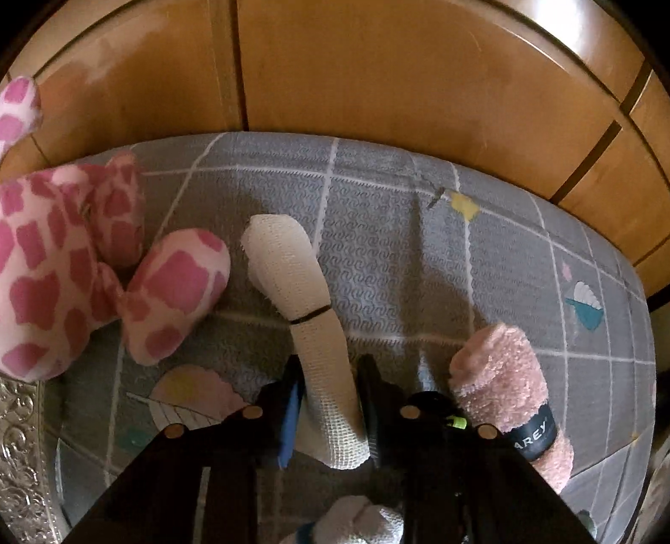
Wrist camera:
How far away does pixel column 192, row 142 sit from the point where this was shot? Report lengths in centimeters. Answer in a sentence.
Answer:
Pixel column 192, row 142 is at a depth of 19.0 cm.
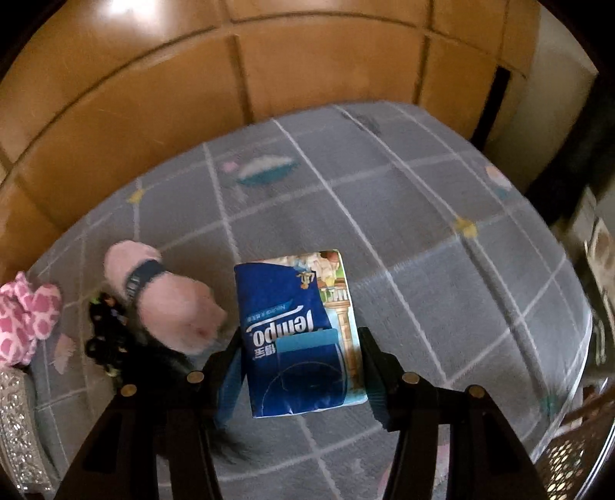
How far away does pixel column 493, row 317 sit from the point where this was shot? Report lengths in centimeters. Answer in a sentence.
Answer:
Pixel column 493, row 317 is at a depth of 15.1 cm.
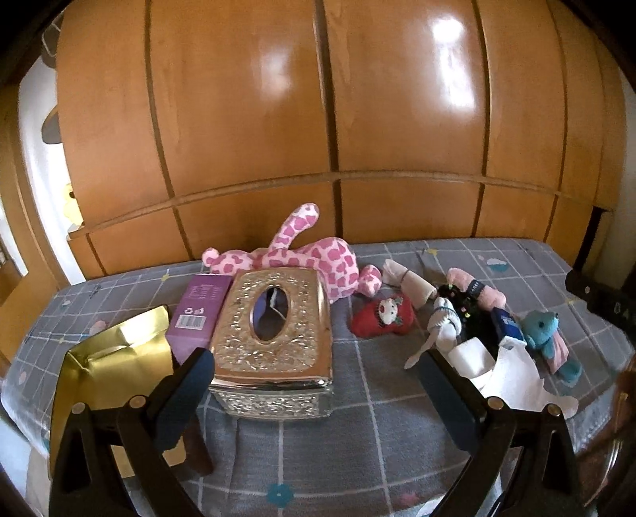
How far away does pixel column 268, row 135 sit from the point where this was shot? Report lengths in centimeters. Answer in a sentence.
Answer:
Pixel column 268, row 135 is at a depth of 43.0 cm.
